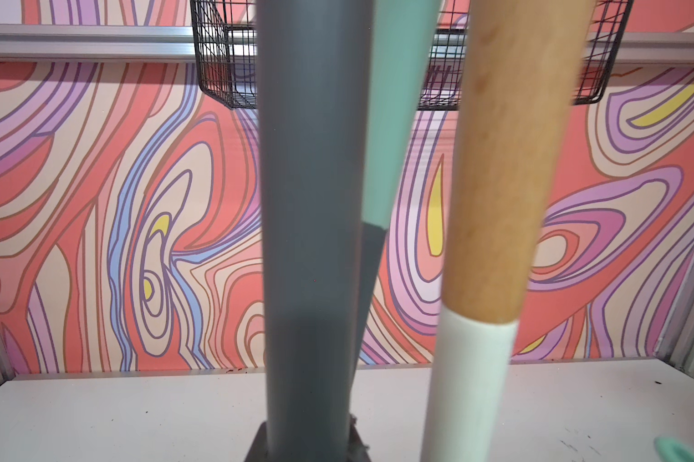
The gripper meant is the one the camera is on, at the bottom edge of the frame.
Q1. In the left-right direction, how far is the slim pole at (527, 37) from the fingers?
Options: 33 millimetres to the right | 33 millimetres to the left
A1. 33 millimetres to the right

